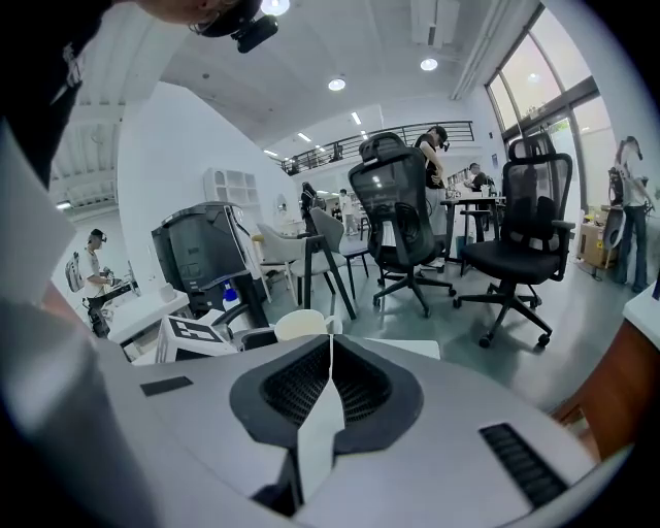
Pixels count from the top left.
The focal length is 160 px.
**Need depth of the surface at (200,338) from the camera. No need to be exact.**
0.13 m

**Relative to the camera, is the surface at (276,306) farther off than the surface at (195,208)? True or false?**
true

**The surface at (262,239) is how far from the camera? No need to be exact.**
1.22 m

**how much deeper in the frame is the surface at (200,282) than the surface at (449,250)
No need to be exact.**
0.14 m

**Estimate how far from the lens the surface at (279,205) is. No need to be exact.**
3.80 m

